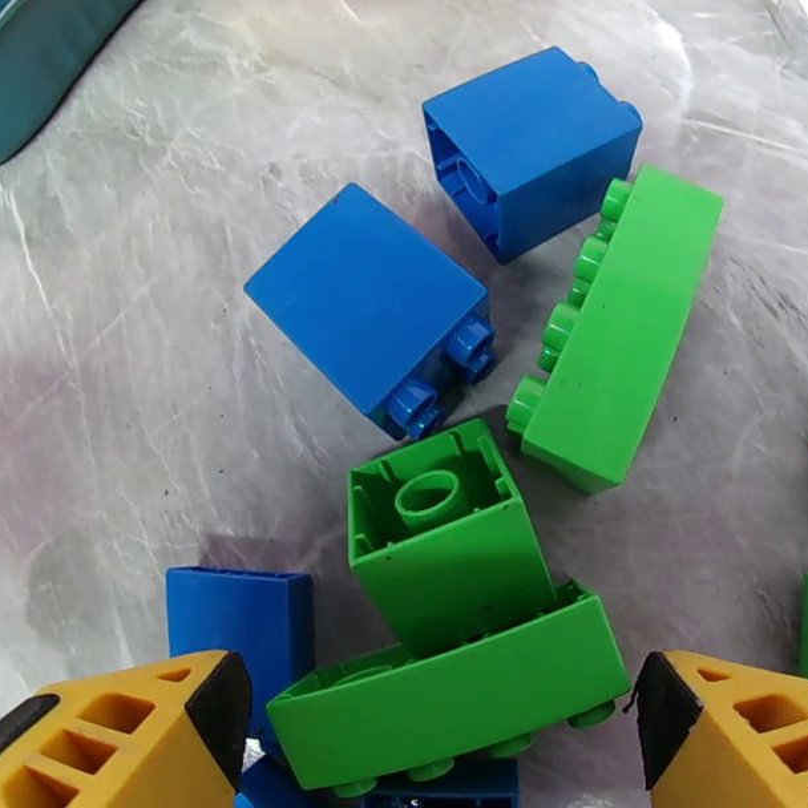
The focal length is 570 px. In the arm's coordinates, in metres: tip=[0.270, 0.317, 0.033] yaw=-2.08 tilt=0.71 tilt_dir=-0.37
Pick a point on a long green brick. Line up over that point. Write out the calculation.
Long green brick: at (449, 705)
Going straight down, the gripper lands at: (449, 685)
Gap right in the image ≈ 0.001 m
Gap up in the image ≈ -0.002 m
Image right, in the arm's axes = (cos(yaw), sin(yaw)) = (cos(-2.08), sin(-2.08)) = (-0.487, -0.873)
Image up, in the arm's axes = (-sin(yaw), cos(yaw)) = (0.873, -0.487)
Move = gap right × image right + gap up × image up = 0.001 × (-0.487, -0.873) + (-0.002) × (0.873, -0.487) = (-0.002, 0.000) m
Target = tip + move = (0.270, 0.317) + (-0.002, 0.000) = (0.268, 0.317) m
Distance to move = √((-0.002)² + 0.000²) = 0.002 m
Lined up before the move (within 0.02 m)? 0.002 < 0.02, so yes
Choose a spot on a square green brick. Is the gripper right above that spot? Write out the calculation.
Square green brick: at (444, 532)
Going straight down, the gripper lands at: (449, 685)
Gap right in the image ≈ 0.001 m
Gap up in the image ≈ 0.028 m
Image right, in the arm's axes = (cos(yaw), sin(yaw)) = (cos(-2.08), sin(-2.08)) = (-0.487, -0.873)
Image up, in the arm's axes = (-sin(yaw), cos(yaw)) = (0.873, -0.487)
Move = gap right × image right + gap up × image up = 0.001 × (-0.487, -0.873) + 0.028 × (0.873, -0.487) = (0.024, -0.015) m
Target = tip + move = (0.270, 0.317) + (0.024, -0.015) = (0.294, 0.302) m
Distance to move = √(0.024² + (-0.015)²) = 0.028 m
Lined up (within 0.02 m)? 0.028 ≥ 0.02, so no
